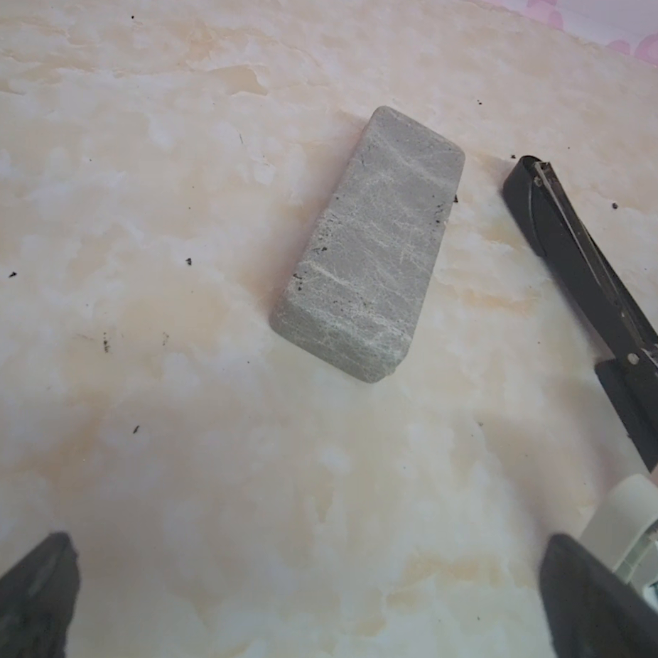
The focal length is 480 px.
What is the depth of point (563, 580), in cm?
8.6
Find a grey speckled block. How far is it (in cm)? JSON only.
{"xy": [347, 311], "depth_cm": 22.3}
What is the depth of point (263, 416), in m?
0.224
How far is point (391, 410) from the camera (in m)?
0.244
